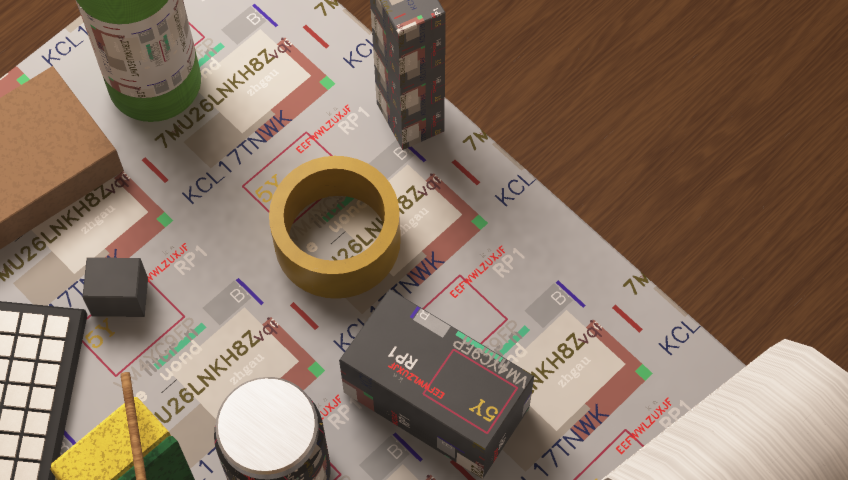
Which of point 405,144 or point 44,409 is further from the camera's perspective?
point 405,144

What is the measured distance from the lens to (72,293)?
4.374 ft

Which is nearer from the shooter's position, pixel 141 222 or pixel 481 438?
pixel 481 438

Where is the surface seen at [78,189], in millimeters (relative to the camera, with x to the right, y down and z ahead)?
(-268, -39, 1352)

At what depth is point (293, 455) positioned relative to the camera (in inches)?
45.75

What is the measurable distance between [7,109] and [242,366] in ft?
0.905

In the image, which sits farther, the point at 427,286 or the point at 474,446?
the point at 427,286

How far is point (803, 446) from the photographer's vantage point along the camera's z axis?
82.2 centimetres

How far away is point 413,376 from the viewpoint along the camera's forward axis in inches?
48.36

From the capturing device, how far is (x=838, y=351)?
230.9cm

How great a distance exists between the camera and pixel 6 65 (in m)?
2.492

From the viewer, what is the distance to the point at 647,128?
2.446 m

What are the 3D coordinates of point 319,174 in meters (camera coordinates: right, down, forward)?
(-0.080, -0.050, 1.326)

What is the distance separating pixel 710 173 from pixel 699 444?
1617 millimetres

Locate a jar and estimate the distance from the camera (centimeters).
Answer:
[271, 433], 116.8 centimeters

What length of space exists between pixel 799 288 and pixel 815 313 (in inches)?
1.60

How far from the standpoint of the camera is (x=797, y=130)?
244.3cm

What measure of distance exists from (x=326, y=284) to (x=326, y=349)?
50 millimetres
